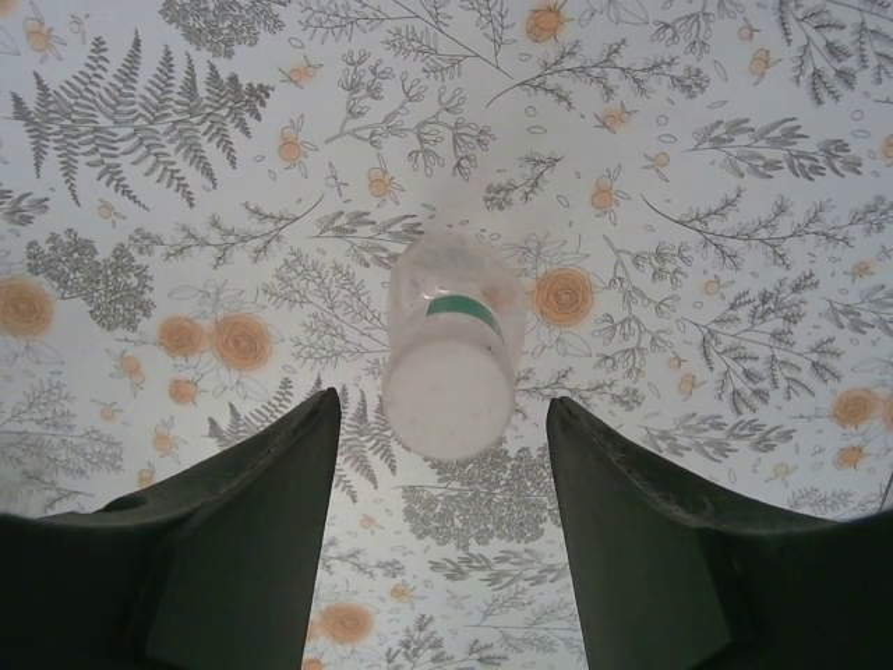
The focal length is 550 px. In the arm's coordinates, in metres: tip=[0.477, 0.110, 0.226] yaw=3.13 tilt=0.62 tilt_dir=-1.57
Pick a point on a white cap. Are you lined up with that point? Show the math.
White cap: at (447, 398)
Where the gripper would land if lowered straight down: (443, 393)
Error right in the picture ≈ 0.001 m
Error up in the picture ≈ -0.002 m
Picture right, in the arm's axes = (cos(yaw), sin(yaw)) = (cos(3.13), sin(3.13)) = (-1.000, 0.012)
Picture up, in the arm's axes = (-sin(yaw), cos(yaw)) = (-0.012, -1.000)
Move = error right · picture right + error up · picture up = 0.001 · (-1.000, 0.012) + (-0.002) · (-0.012, -1.000) = (-0.001, 0.002) m
New position = tip + move = (0.477, 0.110) + (-0.001, 0.002) = (0.476, 0.112) m
Length of the move = √((-0.001)² + 0.002²) = 0.002 m
Lined up (within 0.02 m)? 0.002 < 0.02, so yes
